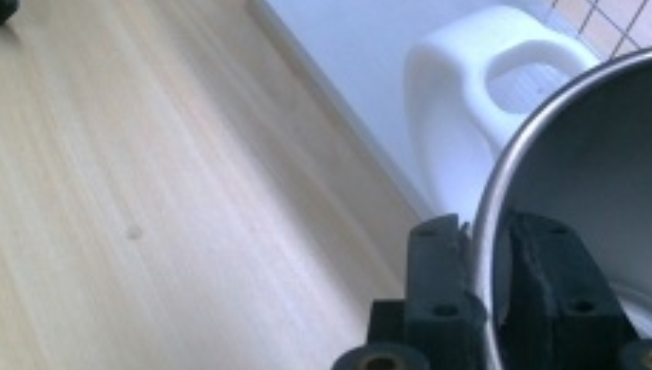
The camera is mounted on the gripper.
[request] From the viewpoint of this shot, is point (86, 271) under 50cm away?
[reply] Yes.
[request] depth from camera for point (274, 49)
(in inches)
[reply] 12.8in.
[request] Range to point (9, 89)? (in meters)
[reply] 0.292m.
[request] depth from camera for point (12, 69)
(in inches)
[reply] 11.8in.
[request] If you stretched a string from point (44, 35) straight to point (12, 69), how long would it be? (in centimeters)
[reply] 2.5cm.
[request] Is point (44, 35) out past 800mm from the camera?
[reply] No.
